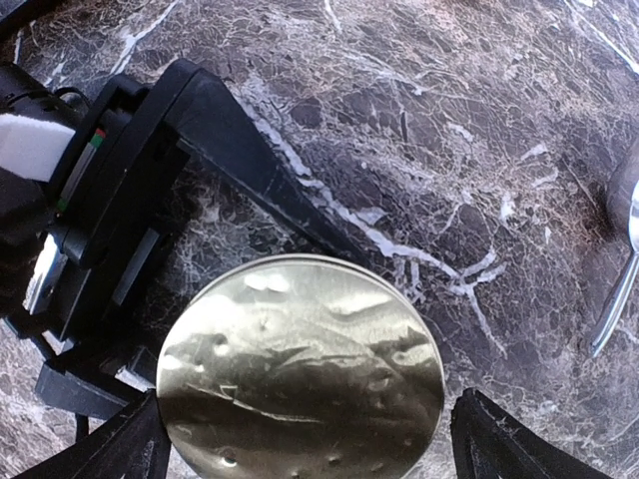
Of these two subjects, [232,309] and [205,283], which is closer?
[232,309]

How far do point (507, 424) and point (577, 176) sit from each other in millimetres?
169

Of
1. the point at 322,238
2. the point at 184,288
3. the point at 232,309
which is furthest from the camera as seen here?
the point at 184,288

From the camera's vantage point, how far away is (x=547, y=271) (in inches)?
6.18

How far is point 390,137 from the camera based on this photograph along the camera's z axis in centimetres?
16.2

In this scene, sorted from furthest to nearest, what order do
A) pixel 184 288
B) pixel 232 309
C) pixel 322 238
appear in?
pixel 184 288, pixel 322 238, pixel 232 309

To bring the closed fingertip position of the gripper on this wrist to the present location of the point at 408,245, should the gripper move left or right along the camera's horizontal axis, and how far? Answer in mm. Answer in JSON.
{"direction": "right", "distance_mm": 47}

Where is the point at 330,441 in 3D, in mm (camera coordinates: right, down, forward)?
(6, 56, 84)

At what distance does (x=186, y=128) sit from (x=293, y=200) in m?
0.037

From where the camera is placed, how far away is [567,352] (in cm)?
15.3

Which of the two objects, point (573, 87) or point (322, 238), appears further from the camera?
point (573, 87)

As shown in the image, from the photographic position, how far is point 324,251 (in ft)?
0.356

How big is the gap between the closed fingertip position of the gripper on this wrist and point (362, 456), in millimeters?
20

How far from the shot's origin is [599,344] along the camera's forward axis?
13.8 centimetres

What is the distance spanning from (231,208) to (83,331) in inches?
3.50

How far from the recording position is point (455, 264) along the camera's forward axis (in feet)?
0.517

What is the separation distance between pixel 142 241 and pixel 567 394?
24.7cm

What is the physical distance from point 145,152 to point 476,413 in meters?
0.121

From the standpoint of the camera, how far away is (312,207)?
102 millimetres

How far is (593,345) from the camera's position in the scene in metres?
0.140

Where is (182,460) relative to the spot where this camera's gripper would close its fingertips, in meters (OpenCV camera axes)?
(-0.069, 0.067, 0.057)

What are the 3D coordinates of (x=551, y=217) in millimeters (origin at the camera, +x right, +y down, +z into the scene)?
(136, -13, 159)

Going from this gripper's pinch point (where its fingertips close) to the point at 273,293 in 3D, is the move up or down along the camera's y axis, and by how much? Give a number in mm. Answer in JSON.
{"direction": "up", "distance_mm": 39}

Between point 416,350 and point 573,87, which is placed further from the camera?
point 573,87

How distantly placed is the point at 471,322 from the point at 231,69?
0.597 feet

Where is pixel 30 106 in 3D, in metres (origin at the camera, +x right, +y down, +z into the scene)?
(-0.110, -0.053, 0.097)

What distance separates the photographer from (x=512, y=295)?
15.6 cm
